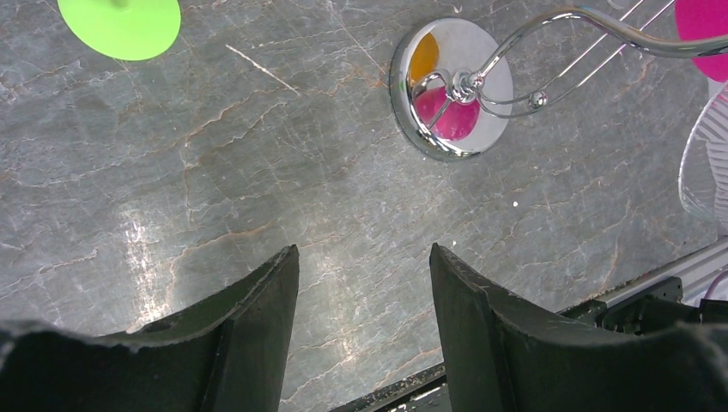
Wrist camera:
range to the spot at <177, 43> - 28.3 cm
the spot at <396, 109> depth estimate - 36.1 cm
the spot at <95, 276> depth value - 26.5 cm
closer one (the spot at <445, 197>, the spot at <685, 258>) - the spot at <445, 197>
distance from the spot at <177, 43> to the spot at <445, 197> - 27.9 cm
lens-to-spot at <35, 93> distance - 24.9 cm
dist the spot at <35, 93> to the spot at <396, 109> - 27.6 cm
